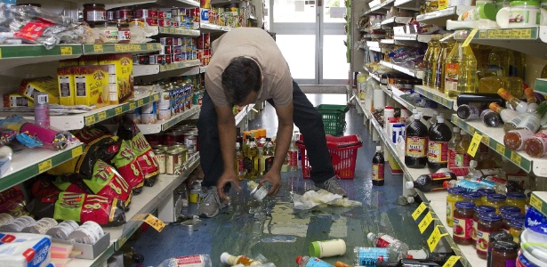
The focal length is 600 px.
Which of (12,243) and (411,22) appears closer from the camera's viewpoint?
(12,243)

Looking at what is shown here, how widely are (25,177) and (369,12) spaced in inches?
341

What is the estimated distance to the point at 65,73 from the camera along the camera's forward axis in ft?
11.1

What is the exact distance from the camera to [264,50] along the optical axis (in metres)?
4.03

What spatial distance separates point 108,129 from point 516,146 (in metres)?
2.58

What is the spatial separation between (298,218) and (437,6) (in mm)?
2013

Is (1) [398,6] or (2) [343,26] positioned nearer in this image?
(1) [398,6]

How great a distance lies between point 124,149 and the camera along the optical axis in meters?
3.79

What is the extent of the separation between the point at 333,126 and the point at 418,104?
125 inches

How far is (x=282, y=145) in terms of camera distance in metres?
4.36

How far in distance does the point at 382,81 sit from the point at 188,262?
15.4 feet

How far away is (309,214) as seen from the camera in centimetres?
458

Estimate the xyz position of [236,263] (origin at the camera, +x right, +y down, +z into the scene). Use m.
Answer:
(-0.21, 0.75, 3.44)

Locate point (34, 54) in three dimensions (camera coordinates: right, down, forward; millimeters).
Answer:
(-978, -322, 2461)

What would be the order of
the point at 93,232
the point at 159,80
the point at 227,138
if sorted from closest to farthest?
the point at 93,232 → the point at 227,138 → the point at 159,80

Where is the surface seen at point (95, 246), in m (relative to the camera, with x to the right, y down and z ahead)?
(-0.77, 0.49, 2.61)

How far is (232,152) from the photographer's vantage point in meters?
4.35

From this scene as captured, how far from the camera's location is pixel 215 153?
4660 mm

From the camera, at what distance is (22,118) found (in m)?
2.86

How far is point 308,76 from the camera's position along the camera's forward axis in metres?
15.6

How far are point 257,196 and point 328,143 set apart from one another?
4.41 ft

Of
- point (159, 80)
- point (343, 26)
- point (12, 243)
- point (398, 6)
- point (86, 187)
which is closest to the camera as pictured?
point (12, 243)
